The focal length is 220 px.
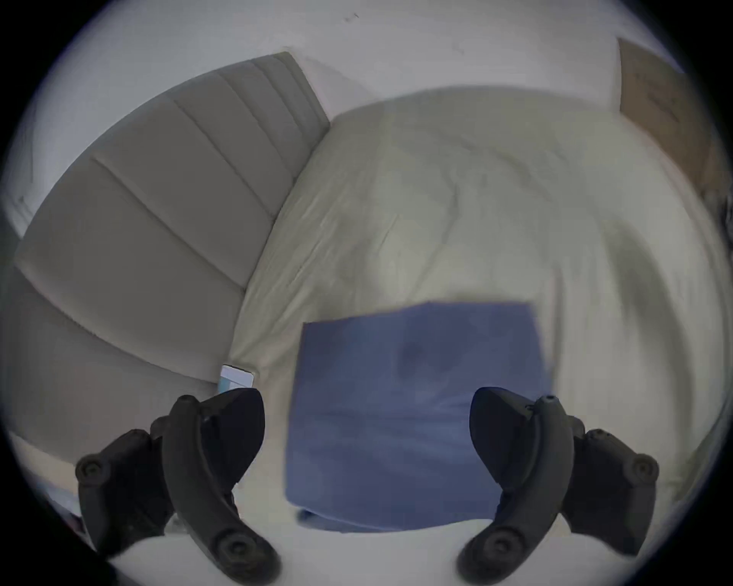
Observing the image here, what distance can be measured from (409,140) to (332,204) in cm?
22.5

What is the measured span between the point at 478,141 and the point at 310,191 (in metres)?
0.341

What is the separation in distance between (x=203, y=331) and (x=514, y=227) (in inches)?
16.74

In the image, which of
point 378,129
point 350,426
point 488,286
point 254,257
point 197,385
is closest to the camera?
point 350,426

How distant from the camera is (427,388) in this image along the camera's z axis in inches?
6.59

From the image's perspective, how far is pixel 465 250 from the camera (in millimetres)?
218

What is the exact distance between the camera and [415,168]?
0.313 m

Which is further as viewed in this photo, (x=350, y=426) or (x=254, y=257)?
(x=254, y=257)

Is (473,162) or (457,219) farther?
(473,162)

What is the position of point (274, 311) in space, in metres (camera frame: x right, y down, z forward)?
(-0.119, 0.022, 0.264)

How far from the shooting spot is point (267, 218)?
15.11 inches

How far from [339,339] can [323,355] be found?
0.023 m

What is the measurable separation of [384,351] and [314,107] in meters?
0.824

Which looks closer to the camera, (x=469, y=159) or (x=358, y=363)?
(x=358, y=363)

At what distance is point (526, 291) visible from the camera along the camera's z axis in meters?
0.176

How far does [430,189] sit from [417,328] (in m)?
0.205

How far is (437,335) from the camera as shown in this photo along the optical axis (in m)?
0.186

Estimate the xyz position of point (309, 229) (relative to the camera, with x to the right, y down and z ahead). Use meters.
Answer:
(-0.089, -0.101, 0.321)

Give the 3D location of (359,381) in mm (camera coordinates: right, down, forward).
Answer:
(-7, 79, 187)

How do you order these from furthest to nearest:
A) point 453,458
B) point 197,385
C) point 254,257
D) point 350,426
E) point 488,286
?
point 254,257 > point 197,385 > point 488,286 > point 350,426 > point 453,458

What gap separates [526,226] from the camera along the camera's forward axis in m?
0.205

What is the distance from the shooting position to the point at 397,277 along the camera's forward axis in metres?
0.230

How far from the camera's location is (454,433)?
0.474ft
